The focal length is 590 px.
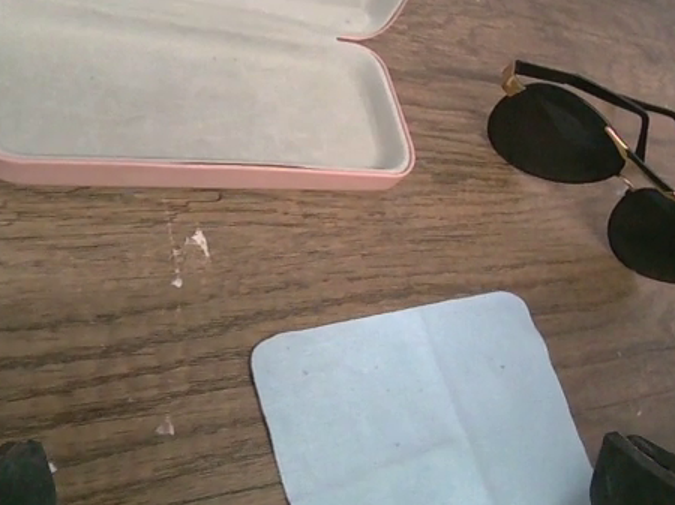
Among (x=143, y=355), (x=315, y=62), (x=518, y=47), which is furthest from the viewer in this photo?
(x=518, y=47)

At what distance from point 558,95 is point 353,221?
0.349ft

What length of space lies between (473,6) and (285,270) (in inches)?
8.89

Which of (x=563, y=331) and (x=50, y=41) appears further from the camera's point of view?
(x=563, y=331)

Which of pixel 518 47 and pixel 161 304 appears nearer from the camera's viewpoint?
pixel 161 304

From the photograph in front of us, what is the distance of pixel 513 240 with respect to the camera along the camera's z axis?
0.280 m

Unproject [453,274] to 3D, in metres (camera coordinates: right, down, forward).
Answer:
(0.050, 0.010, 0.253)

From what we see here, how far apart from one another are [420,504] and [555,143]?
0.557 feet

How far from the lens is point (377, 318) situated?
0.225 m

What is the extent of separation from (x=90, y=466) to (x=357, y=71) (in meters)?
0.191

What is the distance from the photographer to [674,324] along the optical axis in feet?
1.020

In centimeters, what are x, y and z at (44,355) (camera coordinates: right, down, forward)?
(-8.5, 3.0, 16.6)

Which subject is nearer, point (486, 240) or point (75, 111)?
point (75, 111)

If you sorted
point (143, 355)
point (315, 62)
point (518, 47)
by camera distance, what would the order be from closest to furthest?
1. point (143, 355)
2. point (315, 62)
3. point (518, 47)

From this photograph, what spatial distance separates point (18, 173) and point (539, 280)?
219 mm

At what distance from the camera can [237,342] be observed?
195mm

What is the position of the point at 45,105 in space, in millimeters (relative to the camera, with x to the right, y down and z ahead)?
(-98, -49, 194)

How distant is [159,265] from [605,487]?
0.481ft

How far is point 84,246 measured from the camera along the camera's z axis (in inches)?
7.26

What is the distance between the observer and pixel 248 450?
7.17 inches

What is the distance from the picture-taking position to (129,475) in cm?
16.4

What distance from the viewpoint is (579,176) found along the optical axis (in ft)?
0.925

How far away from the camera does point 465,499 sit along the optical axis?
0.691 feet
